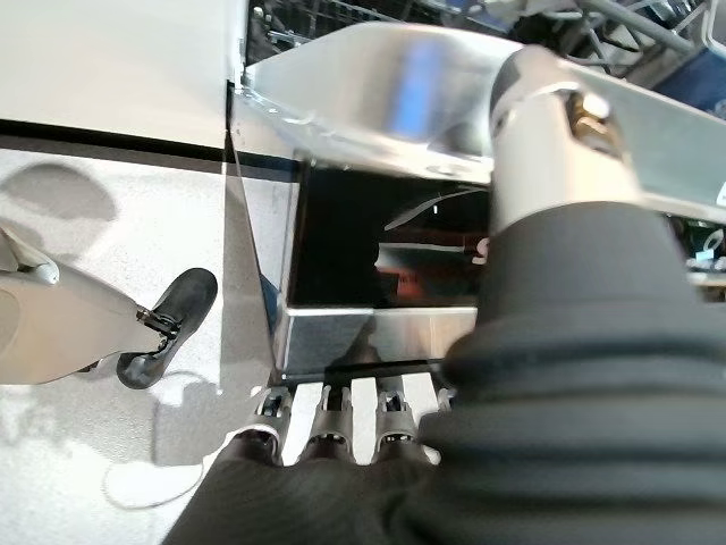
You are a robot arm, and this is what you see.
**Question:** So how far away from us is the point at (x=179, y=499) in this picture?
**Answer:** Looks like 47.7 centimeters.

